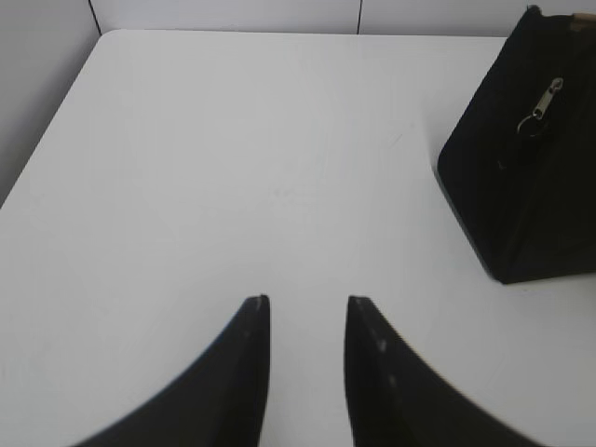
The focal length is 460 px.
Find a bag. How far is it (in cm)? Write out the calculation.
Position in the image: (516, 167)
Edges: (516, 27), (516, 281)
Apparent span = 281 - 27 = 254 px
True span ≈ 20.0 cm
Distance from the camera = focal length × true span / apparent span = 460 × 20.0 / 254 = 36.2 cm
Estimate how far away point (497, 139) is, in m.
0.373
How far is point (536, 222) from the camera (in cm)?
35.1
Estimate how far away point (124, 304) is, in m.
0.358
